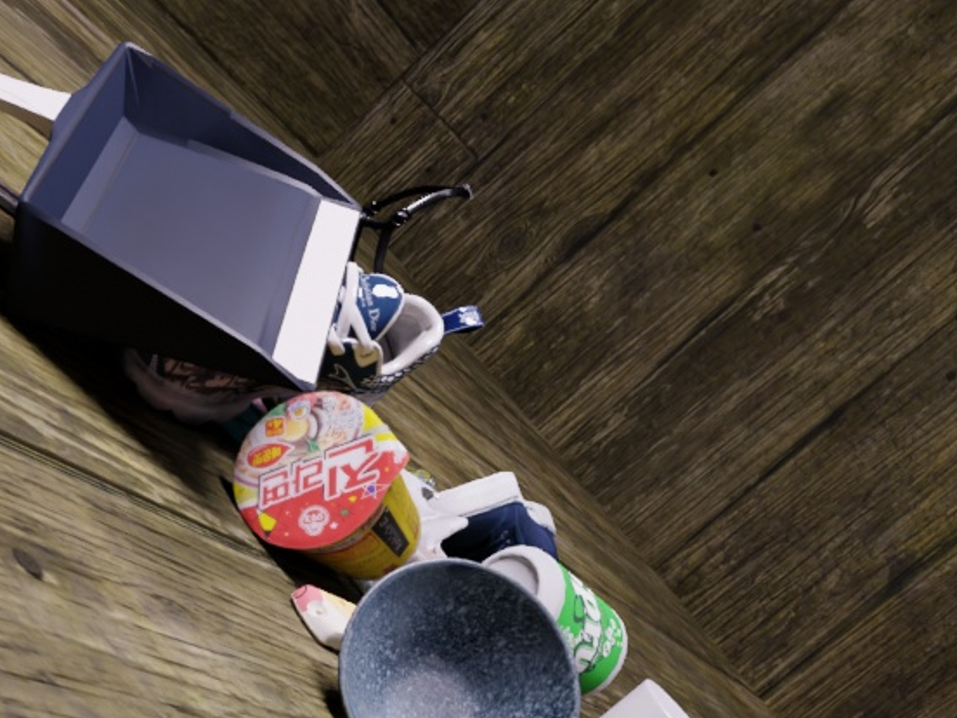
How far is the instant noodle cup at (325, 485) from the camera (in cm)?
98.6
